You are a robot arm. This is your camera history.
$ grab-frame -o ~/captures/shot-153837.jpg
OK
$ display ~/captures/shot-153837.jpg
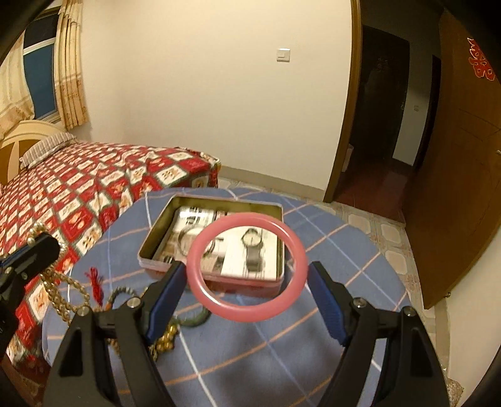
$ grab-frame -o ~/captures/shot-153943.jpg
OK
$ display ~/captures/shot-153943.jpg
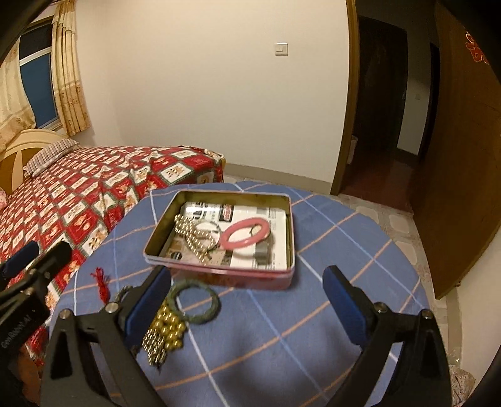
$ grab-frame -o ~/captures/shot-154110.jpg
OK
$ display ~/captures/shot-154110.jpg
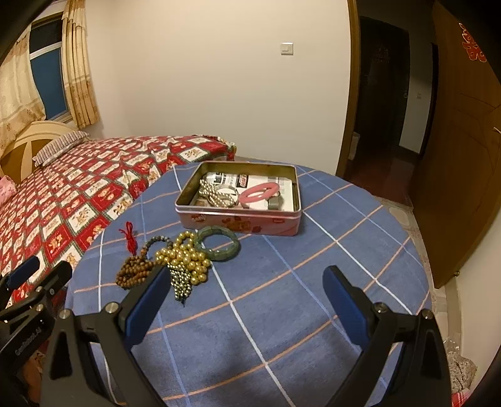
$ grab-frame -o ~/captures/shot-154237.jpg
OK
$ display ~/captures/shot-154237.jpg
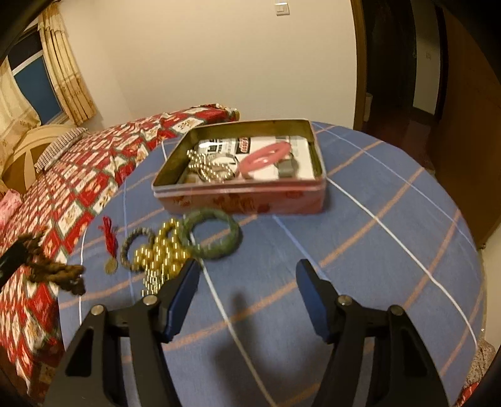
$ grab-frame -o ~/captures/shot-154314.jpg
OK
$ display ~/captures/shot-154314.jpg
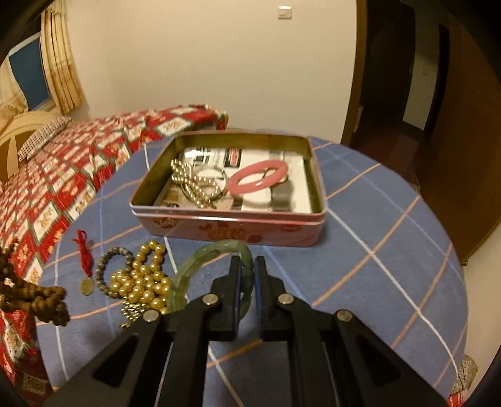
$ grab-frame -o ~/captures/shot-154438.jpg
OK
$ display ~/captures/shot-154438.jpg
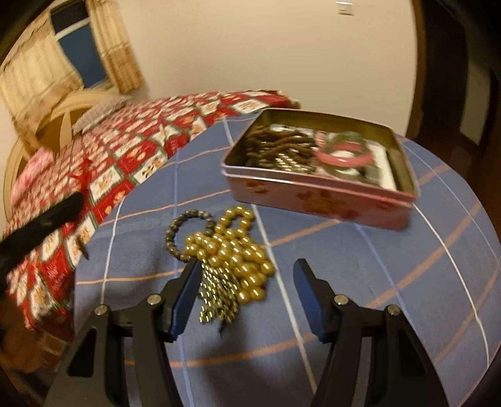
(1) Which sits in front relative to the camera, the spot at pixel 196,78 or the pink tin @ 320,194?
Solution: the pink tin @ 320,194
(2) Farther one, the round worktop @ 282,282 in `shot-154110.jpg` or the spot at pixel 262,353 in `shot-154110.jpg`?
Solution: the round worktop @ 282,282 in `shot-154110.jpg`
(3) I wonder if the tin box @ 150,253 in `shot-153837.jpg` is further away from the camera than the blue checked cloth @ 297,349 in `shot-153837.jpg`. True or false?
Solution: true
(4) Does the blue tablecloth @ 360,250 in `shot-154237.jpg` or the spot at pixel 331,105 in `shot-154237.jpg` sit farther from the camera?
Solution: the spot at pixel 331,105 in `shot-154237.jpg`
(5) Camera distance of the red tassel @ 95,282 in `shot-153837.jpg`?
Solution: 0.22 m
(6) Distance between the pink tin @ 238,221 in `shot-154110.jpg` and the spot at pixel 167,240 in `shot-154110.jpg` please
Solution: 0.12 m
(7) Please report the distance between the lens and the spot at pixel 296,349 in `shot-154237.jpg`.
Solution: 0.12 m
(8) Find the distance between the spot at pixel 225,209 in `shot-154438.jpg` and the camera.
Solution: 0.21 m
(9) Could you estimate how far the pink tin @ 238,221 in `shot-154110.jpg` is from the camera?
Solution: 0.29 m
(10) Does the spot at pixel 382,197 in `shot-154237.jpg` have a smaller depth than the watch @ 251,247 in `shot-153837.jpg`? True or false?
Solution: true
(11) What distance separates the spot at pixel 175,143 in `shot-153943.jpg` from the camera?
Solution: 1.70 m
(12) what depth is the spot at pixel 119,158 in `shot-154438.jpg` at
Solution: 0.37 m
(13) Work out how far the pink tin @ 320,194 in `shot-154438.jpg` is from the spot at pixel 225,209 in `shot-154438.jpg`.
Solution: 0.10 m
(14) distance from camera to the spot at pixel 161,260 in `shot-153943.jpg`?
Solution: 0.23 m
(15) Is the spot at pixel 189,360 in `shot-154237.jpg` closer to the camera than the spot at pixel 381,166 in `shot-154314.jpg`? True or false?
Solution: true
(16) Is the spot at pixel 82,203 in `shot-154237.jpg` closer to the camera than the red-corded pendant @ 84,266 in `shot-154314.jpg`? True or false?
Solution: false
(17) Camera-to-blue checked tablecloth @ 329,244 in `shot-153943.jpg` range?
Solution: 0.28 m
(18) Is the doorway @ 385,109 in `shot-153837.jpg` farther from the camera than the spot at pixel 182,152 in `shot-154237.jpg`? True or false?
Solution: true
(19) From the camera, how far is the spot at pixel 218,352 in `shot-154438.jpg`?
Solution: 0.12 m
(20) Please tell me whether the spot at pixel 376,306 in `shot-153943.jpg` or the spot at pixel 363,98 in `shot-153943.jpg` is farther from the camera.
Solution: the spot at pixel 363,98 in `shot-153943.jpg`
